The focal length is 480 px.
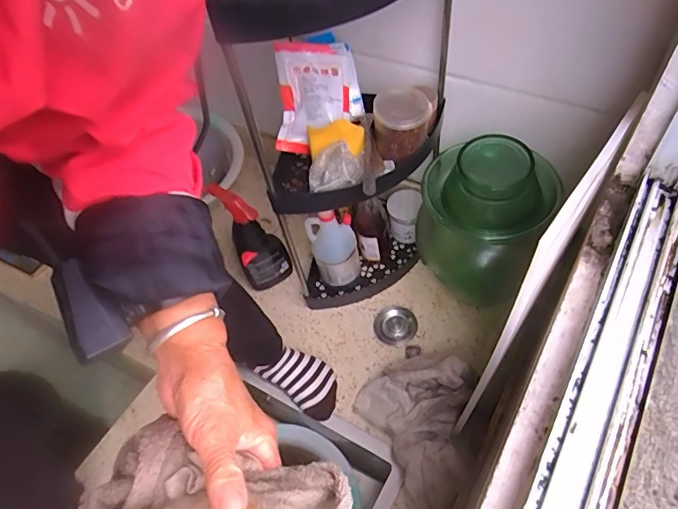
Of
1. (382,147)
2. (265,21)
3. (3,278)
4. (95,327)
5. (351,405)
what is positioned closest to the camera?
(95,327)

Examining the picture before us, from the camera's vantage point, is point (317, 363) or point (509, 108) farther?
point (317, 363)

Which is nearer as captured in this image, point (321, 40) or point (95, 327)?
point (95, 327)

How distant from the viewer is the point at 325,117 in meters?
0.731

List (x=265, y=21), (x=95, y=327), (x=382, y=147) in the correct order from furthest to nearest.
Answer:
(x=382, y=147) > (x=265, y=21) > (x=95, y=327)

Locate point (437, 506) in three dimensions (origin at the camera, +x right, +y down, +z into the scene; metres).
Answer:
(0.145, 0.365, 0.681)

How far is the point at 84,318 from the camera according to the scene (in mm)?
335

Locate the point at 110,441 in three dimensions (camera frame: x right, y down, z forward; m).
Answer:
(-0.391, 0.325, 0.884)

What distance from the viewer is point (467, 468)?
2.160 ft

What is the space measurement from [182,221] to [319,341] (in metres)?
0.610

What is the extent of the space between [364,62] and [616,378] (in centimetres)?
62.0

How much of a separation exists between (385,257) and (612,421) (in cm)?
61.7

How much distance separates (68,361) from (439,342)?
1513 millimetres

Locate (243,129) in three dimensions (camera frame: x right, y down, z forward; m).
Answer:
(-0.212, -0.285, 1.117)

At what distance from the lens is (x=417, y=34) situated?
696 mm

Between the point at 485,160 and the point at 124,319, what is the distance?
536mm

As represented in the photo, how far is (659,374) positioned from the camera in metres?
0.410

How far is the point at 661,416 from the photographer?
0.392 m

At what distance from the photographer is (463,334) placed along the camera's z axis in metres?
0.871

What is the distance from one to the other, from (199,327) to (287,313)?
0.614 meters

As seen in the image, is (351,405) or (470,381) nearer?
(470,381)

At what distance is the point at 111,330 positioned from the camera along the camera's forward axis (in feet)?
1.101

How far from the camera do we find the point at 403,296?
940 mm
